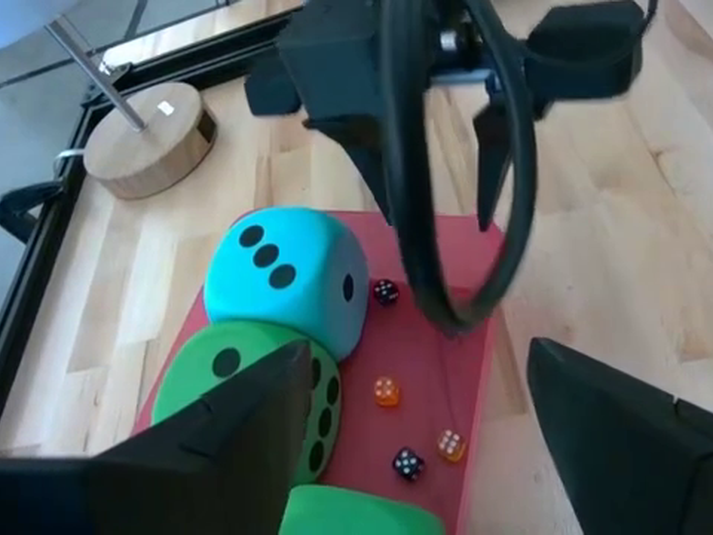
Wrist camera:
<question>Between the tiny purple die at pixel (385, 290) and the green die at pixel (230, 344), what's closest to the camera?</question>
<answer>the green die</answer>
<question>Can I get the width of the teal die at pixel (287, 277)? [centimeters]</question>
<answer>about 10.2 cm</answer>
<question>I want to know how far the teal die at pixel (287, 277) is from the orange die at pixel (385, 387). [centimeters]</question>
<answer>about 9.2 cm</answer>
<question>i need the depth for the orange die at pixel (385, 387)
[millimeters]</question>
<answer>about 300 mm</answer>
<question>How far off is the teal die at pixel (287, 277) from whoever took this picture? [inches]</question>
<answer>about 10.8 in</answer>
